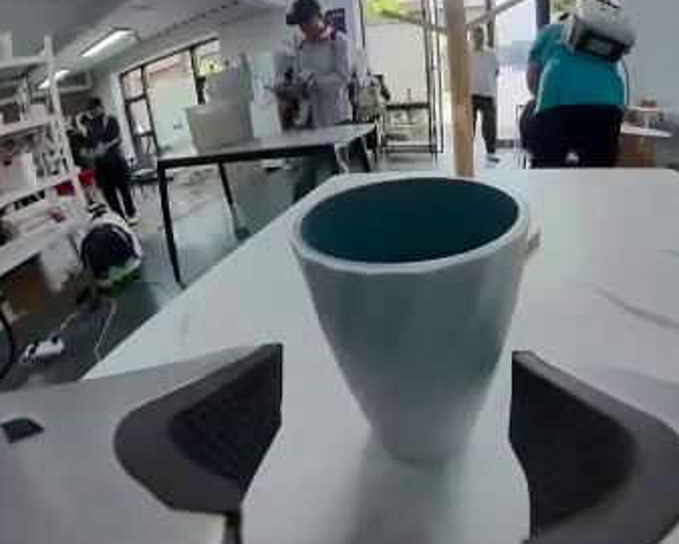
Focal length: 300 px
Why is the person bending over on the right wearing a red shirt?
The shirt of the person bending over on the right is teal, not red.
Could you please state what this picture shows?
The picture shows a gripper with its open jaws on either side of a cup on a white table, with people in a workroom in the background.
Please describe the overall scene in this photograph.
A tapered cup stands on a white table between the two dark jaws of a gripper. Behind it is a bright indoor workspace with several people, another table, and shelving along the left side. Large windows and glass doors let daylight into the room.
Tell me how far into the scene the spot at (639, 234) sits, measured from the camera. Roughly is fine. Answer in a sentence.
The range from the camera to the spot at (639, 234) is 24 centimeters.
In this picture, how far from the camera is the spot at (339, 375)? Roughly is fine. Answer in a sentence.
The z-distance from the camera to the spot at (339, 375) is 20 centimeters.
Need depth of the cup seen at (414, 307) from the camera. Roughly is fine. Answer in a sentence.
Along the camera's viewing axis, the cup seen at (414, 307) is 7 centimeters out.
